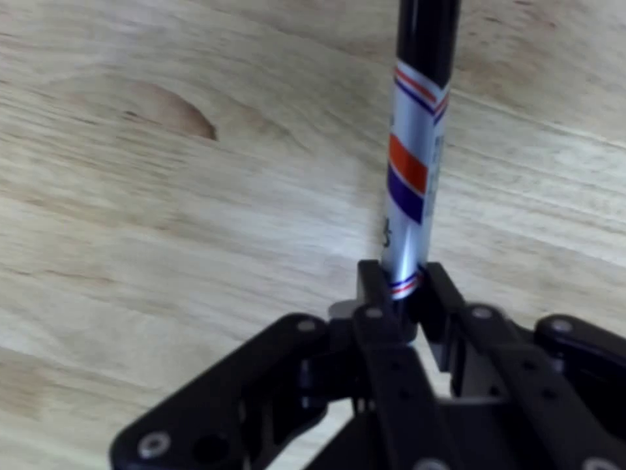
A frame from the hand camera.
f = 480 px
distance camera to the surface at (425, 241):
15.3 cm
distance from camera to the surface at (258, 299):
24.3 cm
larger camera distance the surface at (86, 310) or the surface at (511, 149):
the surface at (86, 310)
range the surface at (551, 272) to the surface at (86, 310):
23.5 cm
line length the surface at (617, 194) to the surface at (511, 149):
5.1 cm
